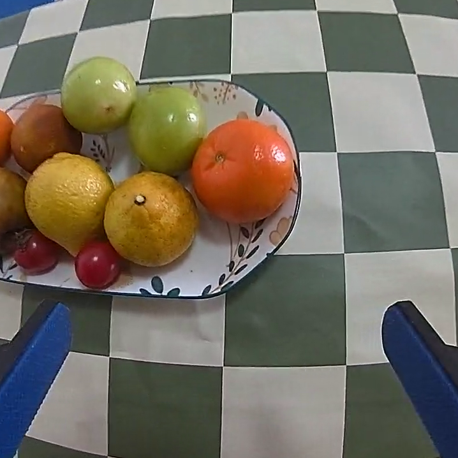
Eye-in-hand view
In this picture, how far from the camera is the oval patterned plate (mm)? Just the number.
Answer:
249
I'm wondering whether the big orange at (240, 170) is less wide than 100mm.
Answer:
Yes.
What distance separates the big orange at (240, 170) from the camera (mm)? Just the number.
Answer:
219
